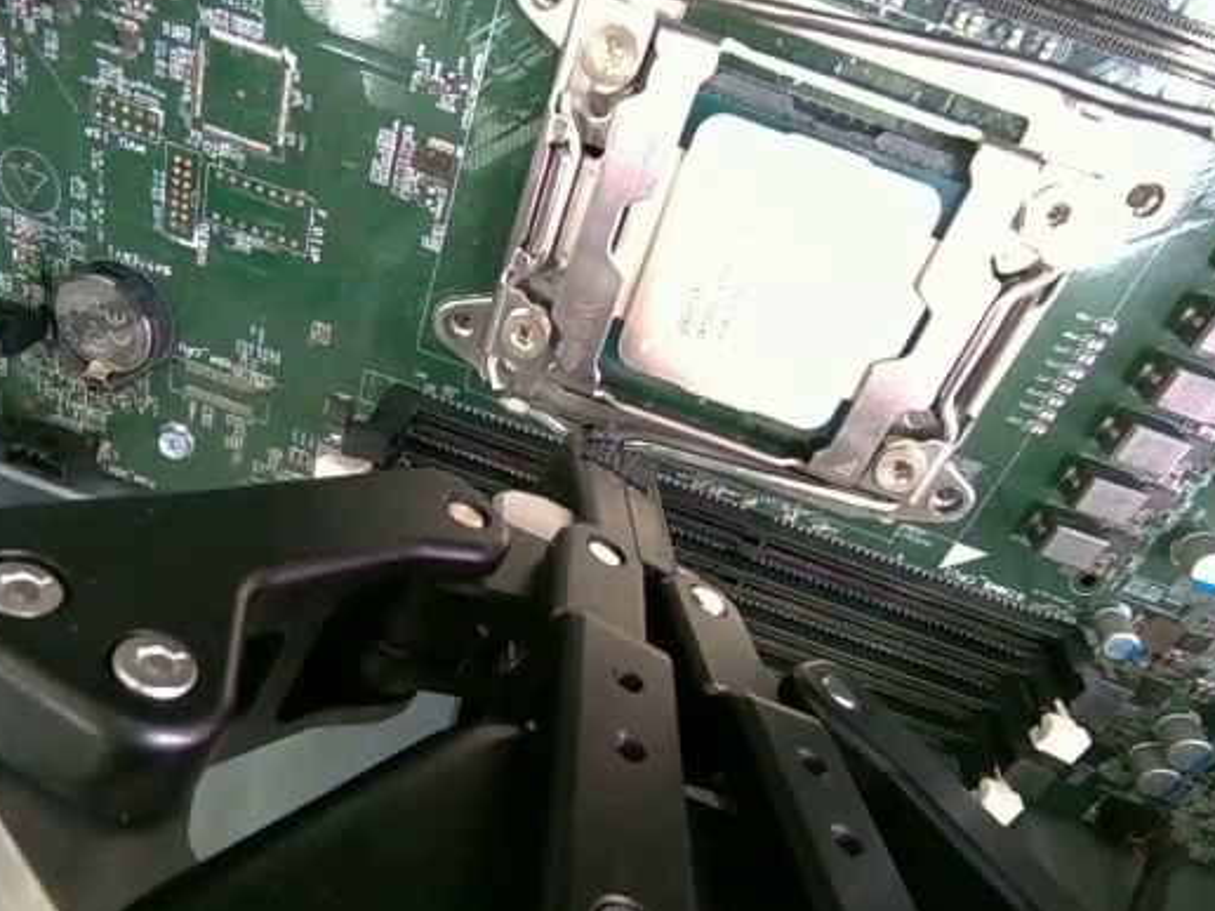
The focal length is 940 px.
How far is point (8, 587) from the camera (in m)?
0.074
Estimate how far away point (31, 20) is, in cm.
15.6
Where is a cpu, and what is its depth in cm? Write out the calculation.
Position in the image: (778, 264)
Edges: (729, 405), (835, 148)
Apparent span = √((835 − 729)² + (405 − 148)²) = 278 px
True span ≈ 4.3 cm
Distance = focal length × true span ÷ apparent span = 940 × 4.3 ÷ 278 = 14.5 cm
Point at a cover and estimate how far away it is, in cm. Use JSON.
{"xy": [1001, 290], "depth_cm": 14.3}
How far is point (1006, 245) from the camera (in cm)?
13.9
